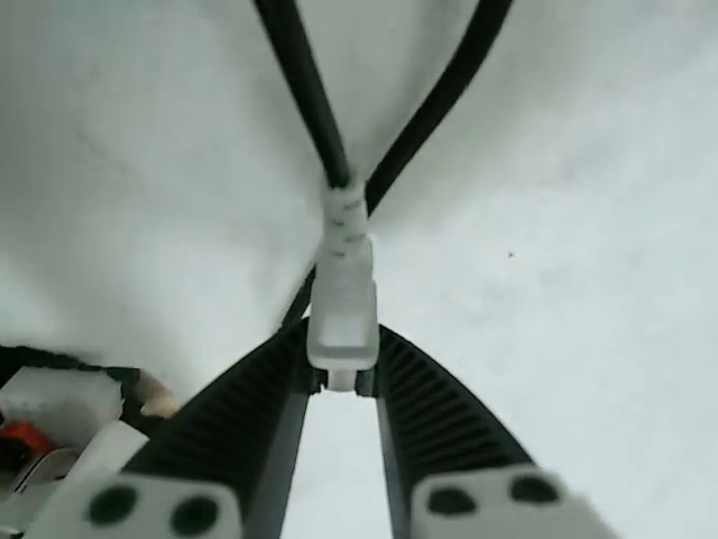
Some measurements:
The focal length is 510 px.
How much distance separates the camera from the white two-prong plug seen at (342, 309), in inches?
4.4 in.
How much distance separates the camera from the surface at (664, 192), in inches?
4.3 in.
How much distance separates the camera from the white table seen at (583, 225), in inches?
4.7 in.
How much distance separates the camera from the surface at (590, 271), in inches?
5.0 in.
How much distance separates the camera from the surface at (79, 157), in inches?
5.5 in.
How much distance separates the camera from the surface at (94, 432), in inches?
8.5 in.
